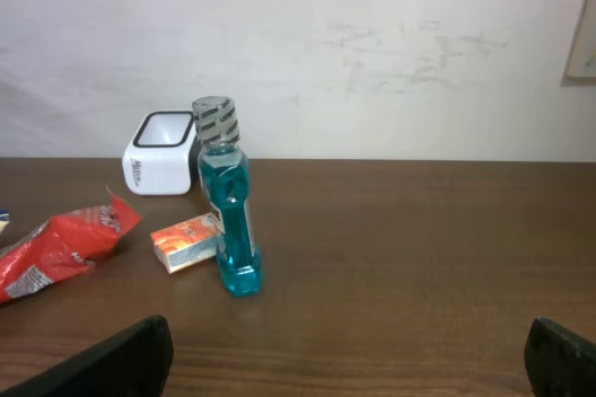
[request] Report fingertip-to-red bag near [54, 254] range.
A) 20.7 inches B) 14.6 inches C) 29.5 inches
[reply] B) 14.6 inches
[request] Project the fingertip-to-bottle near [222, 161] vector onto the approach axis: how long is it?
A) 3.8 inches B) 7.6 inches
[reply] B) 7.6 inches
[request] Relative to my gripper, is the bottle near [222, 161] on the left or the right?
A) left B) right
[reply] A) left
